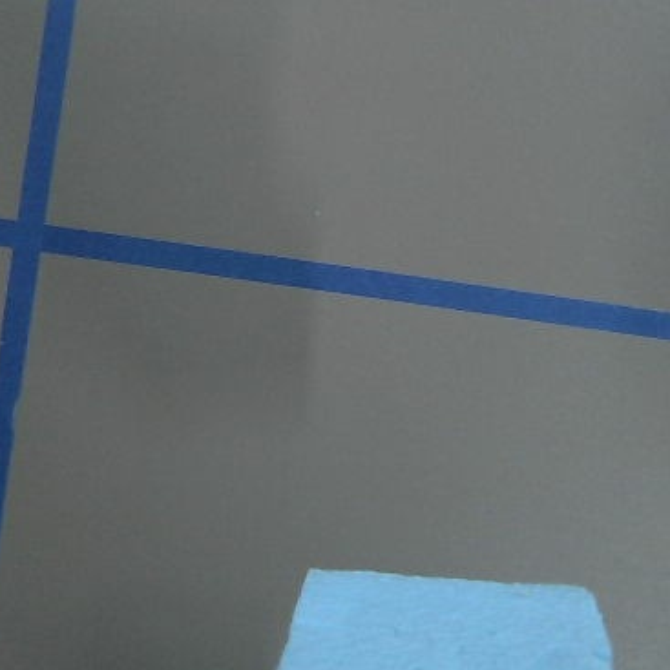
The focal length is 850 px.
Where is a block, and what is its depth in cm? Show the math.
Pixel: (373, 636)
Edges: (291, 634), (605, 634)
Size in the image = 605 − 291 = 314 px
True size ≈ 5.4 cm
Depth = focal length × true size ÷ size in the image = 850 × 5.4 ÷ 314 = 14.6 cm
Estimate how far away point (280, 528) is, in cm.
30.9
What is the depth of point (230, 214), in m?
0.307
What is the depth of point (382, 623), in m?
0.150
